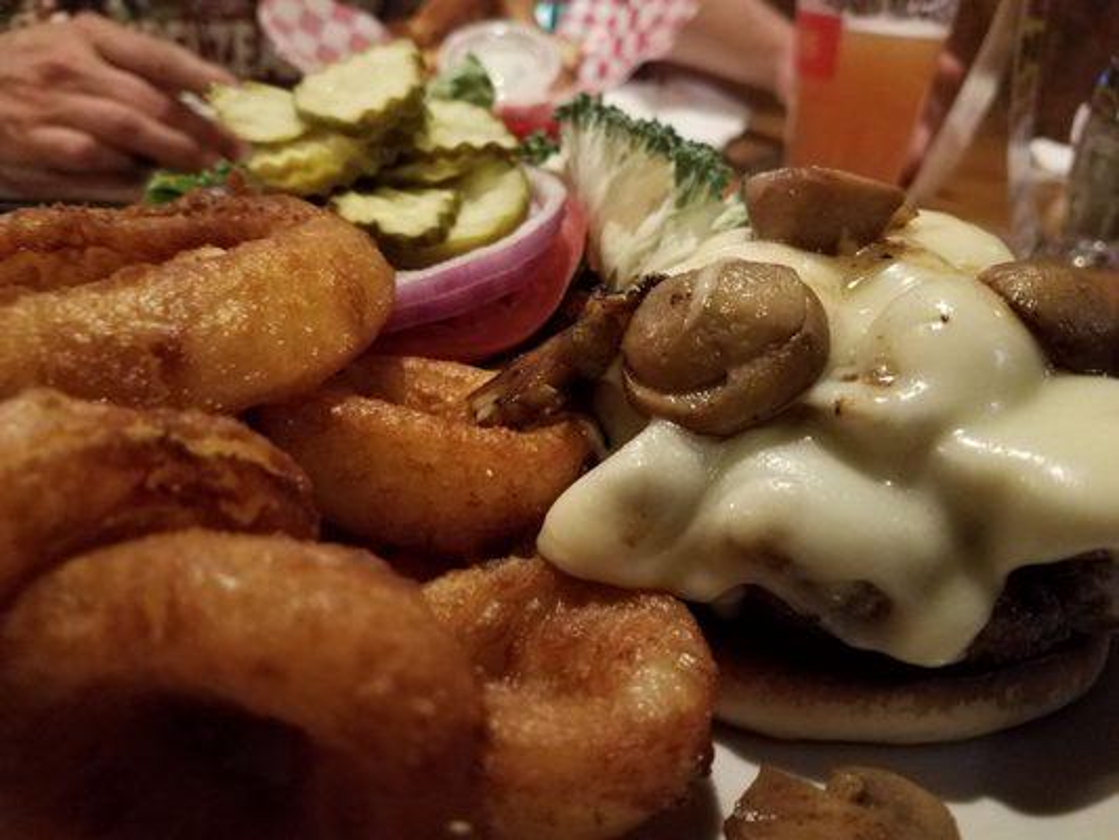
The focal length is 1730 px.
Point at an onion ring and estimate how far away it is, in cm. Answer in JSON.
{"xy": [425, 460], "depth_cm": 42.2}
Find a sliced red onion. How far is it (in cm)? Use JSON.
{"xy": [481, 265], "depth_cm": 53.4}
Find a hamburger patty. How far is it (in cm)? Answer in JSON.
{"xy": [1000, 641], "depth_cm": 40.8}
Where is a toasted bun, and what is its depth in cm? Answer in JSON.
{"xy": [893, 694], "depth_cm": 41.1}
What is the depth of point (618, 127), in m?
0.617
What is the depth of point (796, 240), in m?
0.457
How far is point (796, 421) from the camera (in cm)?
41.5
